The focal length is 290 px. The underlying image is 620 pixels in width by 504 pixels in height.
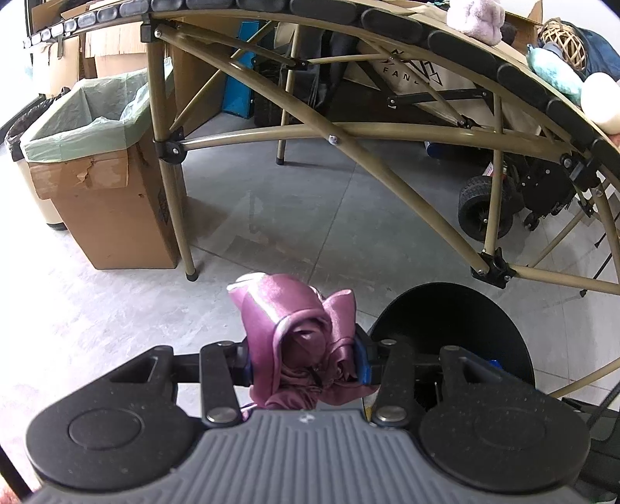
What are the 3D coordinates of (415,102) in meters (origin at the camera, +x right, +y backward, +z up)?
(0.261, -0.594, 0.380)

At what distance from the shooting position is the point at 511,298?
649 mm

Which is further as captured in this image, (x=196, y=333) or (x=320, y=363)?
(x=196, y=333)

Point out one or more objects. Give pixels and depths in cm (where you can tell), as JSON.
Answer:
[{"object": "lined cardboard box", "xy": [104, 186], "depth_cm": 32.8}, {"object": "wheeled cart", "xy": [488, 209]}, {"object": "bunched purple satin cloth", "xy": [298, 333], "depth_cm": 11.0}]

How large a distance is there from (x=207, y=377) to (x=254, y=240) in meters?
0.567

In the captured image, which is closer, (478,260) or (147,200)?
(478,260)

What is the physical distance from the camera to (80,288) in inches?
19.08

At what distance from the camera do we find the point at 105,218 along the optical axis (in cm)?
40.4

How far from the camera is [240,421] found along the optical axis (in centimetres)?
5.8

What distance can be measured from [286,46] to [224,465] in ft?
2.728

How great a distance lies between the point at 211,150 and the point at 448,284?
762 mm

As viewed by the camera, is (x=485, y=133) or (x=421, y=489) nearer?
(x=421, y=489)

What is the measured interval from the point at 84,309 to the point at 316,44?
783 millimetres

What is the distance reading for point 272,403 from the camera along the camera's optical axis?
0.108 m

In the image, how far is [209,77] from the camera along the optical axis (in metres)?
0.737

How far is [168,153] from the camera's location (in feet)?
0.982

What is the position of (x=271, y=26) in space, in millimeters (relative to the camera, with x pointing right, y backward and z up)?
(-64, -380, 403)

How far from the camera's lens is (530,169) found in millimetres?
553
